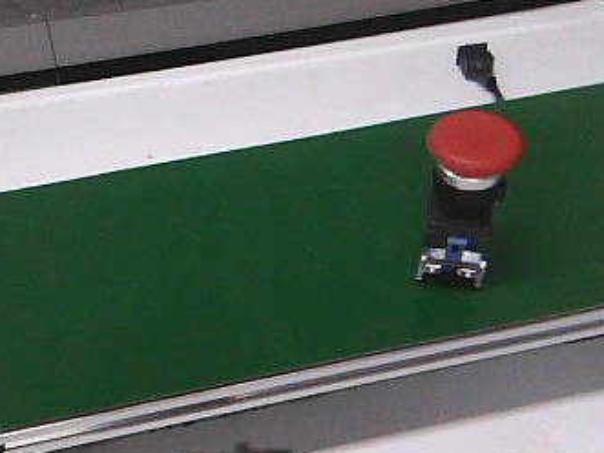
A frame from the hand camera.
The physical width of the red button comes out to 4 centimetres.
